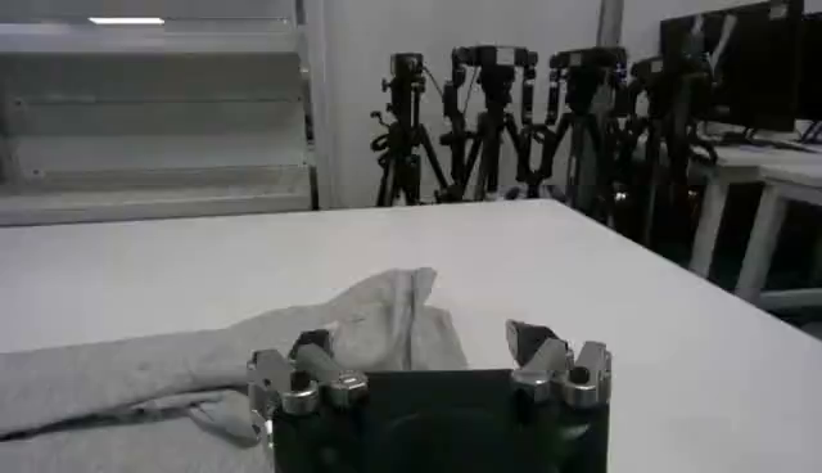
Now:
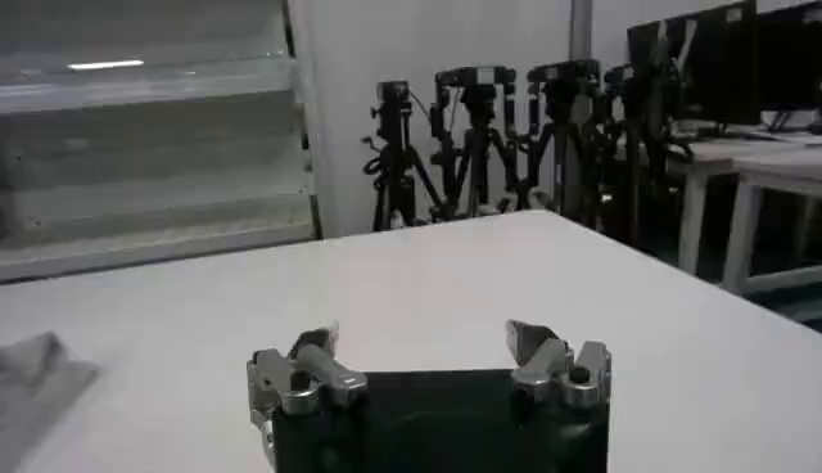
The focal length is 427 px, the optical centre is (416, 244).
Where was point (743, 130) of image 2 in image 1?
[772, 138]
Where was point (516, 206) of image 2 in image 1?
[526, 196]
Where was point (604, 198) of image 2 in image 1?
[618, 196]
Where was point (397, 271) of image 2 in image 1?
[388, 250]
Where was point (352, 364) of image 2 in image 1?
hidden
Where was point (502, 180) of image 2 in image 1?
[514, 168]
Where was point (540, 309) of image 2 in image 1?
[536, 303]
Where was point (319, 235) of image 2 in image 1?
[315, 206]
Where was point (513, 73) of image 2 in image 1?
[534, 57]
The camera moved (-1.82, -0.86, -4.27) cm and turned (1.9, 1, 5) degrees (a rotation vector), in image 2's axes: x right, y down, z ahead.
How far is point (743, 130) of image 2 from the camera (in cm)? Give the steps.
In image 1: (772, 138)
Lens distortion: small
With the camera's turn undone = (772, 138) rotated by (-1.9, -1, -5) degrees = (747, 125)
Disparity in y = 125 - 130 = -5 px, too small to triangulate
Depth ≈ 160.6 cm
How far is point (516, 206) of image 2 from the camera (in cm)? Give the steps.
In image 1: (526, 196)
Lens distortion: small
With the camera's turn undone = (526, 196) rotated by (-1.9, -1, -5) degrees = (514, 201)
Disparity in y = 201 - 206 = -5 px, too small to triangulate
Depth ≈ 139.2 cm
